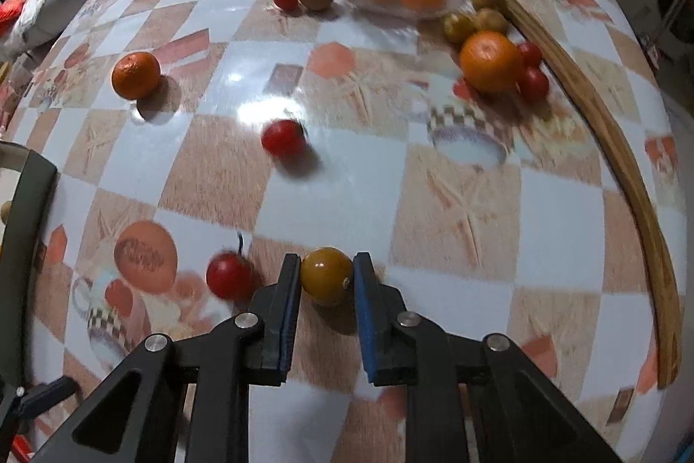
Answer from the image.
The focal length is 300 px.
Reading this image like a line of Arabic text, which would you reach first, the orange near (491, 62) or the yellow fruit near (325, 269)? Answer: the orange
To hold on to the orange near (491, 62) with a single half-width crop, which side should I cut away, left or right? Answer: left
